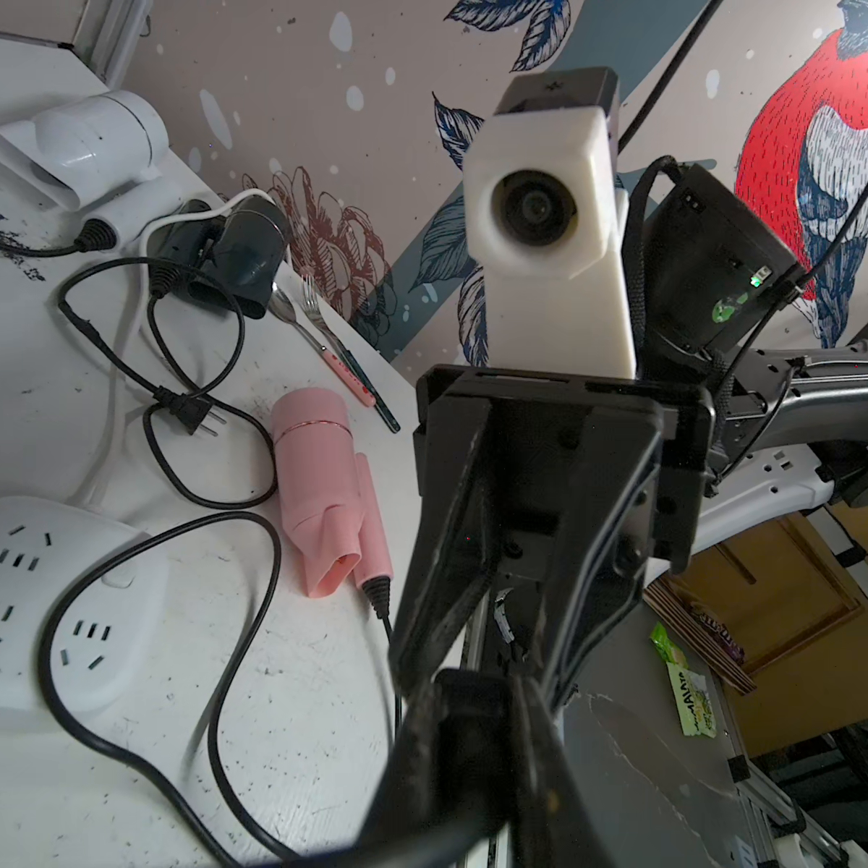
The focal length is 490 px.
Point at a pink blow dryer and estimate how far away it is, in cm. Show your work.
Pixel: (328, 501)
Edges: (303, 389), (344, 578)
Size in the image = sqrt((344 - 303)^2 + (578 - 389)^2) = 193 px
Actual size: about 15.5 cm
Distance from the camera = focal length * actual size / size in the image = 490 * 15.5 / 193 = 39.4 cm
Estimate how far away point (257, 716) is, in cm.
31.3
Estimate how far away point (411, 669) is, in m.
0.107
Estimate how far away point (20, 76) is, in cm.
48.1
